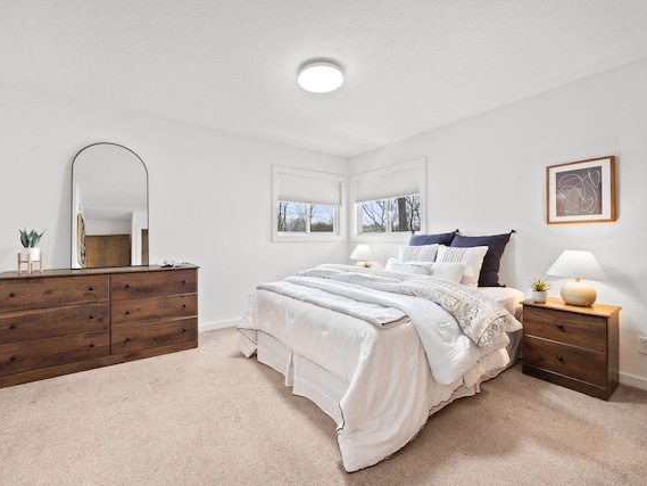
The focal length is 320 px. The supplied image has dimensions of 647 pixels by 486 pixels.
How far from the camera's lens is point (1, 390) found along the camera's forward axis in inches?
85.5

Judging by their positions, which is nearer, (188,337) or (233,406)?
(233,406)

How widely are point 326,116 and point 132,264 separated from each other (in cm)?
253

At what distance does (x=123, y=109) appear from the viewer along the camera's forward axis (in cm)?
316

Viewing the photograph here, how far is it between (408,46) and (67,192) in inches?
125

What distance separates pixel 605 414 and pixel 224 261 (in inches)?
140

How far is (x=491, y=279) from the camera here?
302 cm

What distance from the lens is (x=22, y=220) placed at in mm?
2686

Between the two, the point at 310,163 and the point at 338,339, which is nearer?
the point at 338,339

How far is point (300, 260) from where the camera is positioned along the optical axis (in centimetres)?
456

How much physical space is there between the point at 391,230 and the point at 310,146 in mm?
1636

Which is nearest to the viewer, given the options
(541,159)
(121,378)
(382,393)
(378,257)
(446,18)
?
(382,393)

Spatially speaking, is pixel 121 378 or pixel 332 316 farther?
pixel 121 378

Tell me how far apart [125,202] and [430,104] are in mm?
3209

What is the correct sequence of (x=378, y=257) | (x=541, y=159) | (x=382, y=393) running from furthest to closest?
(x=378, y=257)
(x=541, y=159)
(x=382, y=393)

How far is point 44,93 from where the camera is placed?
2775 mm

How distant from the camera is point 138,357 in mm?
2768

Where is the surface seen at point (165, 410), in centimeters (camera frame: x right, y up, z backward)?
(-100, -106, -197)

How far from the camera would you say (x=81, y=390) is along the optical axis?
86.4 inches

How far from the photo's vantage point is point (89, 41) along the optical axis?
2071mm

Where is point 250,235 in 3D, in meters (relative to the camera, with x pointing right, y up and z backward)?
(-0.94, 0.10, -4.05)

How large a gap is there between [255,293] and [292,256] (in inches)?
67.0

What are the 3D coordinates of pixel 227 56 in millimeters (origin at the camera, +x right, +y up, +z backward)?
(-690, 1339, -2260)
